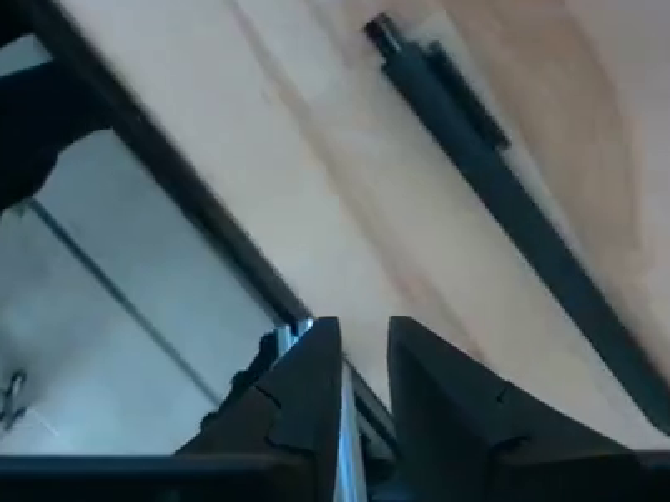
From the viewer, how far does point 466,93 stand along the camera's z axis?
0.13 m

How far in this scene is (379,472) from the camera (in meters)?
0.22

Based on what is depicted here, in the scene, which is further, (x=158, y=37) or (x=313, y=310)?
(x=313, y=310)

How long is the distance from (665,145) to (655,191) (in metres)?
0.01

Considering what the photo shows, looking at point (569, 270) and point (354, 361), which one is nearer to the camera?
point (569, 270)

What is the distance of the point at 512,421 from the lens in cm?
6.6

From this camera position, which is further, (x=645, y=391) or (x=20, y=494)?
(x=645, y=391)

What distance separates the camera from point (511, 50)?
0.12 meters

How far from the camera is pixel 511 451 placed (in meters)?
0.06

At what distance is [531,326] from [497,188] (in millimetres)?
50

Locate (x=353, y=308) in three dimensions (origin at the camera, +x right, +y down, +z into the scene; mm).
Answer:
(6, 20, 190)

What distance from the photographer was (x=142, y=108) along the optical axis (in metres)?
0.18

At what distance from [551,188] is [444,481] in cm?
8.4

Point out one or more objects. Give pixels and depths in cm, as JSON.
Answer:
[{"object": "black pen", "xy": [517, 206], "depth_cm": 13.6}]

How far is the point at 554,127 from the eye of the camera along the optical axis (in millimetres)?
125

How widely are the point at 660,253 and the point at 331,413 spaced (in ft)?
0.34

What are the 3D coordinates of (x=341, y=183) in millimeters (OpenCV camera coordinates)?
(2, -20, 160)

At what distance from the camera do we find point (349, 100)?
14.3cm
